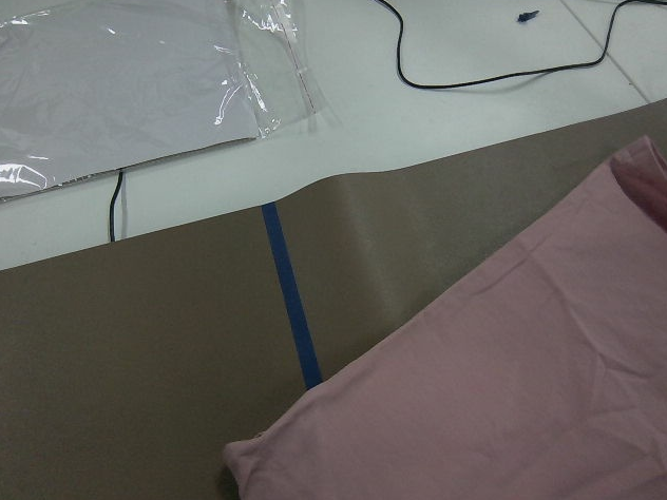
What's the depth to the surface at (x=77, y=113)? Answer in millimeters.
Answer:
About 543 mm.
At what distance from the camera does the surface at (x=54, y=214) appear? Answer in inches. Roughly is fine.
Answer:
It's roughly 19 in from the lens.
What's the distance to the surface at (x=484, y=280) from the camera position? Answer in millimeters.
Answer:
Approximately 309 mm.
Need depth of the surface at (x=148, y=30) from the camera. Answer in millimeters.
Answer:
Roughly 605 mm from the viewpoint.
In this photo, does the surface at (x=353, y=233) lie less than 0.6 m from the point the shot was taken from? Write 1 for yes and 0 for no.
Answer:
1
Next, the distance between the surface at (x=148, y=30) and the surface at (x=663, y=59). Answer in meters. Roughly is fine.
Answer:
They're about 0.60 m apart.
